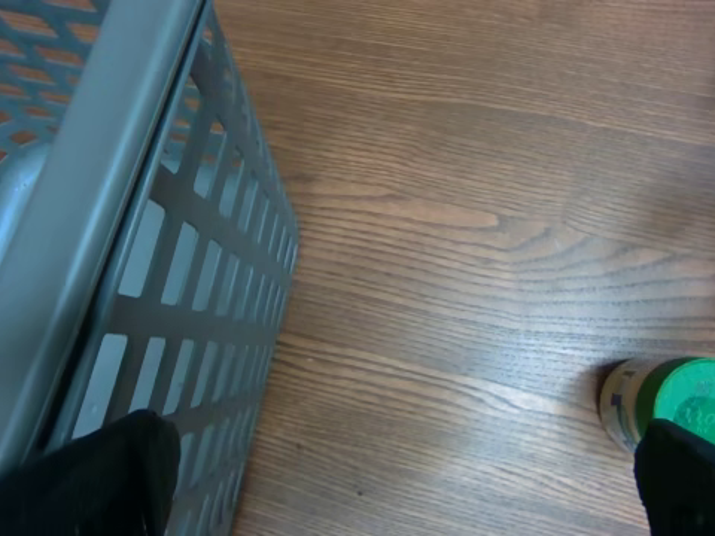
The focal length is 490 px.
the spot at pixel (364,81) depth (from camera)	16 inches
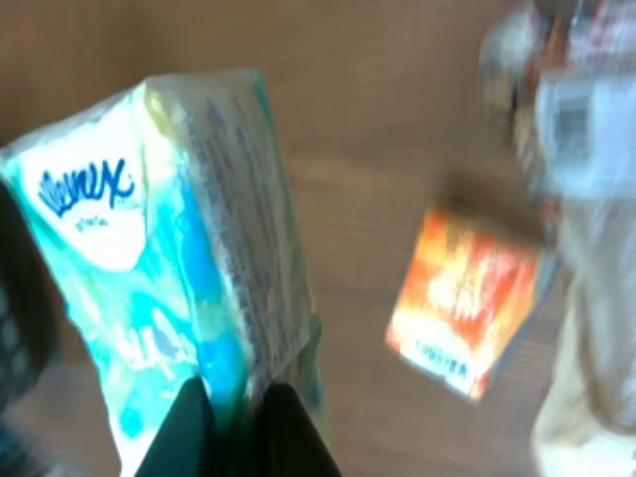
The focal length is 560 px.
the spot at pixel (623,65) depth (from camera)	7 inches
